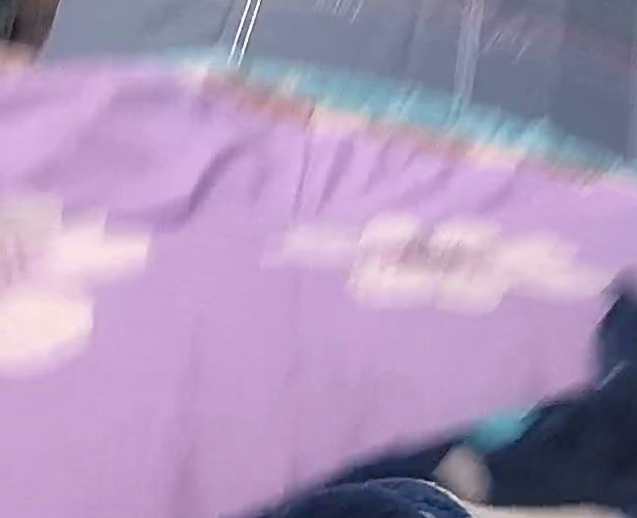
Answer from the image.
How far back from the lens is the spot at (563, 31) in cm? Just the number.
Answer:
85.5
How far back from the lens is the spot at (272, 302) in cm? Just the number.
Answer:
30.9
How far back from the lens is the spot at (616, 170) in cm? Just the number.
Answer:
83.1
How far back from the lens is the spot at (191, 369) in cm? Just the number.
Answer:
25.5
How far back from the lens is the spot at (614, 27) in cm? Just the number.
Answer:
87.2
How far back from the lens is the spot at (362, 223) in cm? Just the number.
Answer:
55.2
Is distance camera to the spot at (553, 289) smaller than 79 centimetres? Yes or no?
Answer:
Yes
